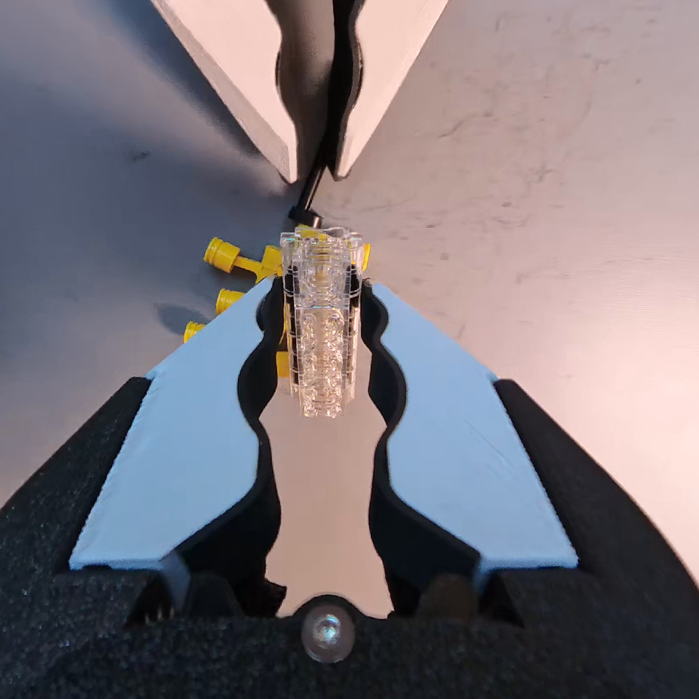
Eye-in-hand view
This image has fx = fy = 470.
How far into the scene is the surface at (x=262, y=637), counting from the camera (centimetres)?

I'd estimate 5.2 cm.

In this picture, how far from the camera is the surface at (x=151, y=524) (centimetres)?

The surface at (x=151, y=524) sits about 6.7 cm away.

In this picture, how far from the camera is the surface at (x=6, y=203) (centimetres)?

The depth is 15.7 cm.

Guess how far the surface at (x=528, y=50) is from the lens. Measure in centimetres.

I'd estimate 14.4 cm.

Please tell me the depth of the surface at (x=316, y=590) as seen from the camera. Measure in centimetres.

Somewhere near 22.2 cm.

Not the pixel distance, the real one: how far is the surface at (x=151, y=524) from the surface at (x=262, y=637) (centimetres)?

approx 2.5 cm

Work out how far the surface at (x=8, y=232) is from the camera's viewpoint. Measure in centimetres.

Roughly 16.1 cm from the viewpoint.

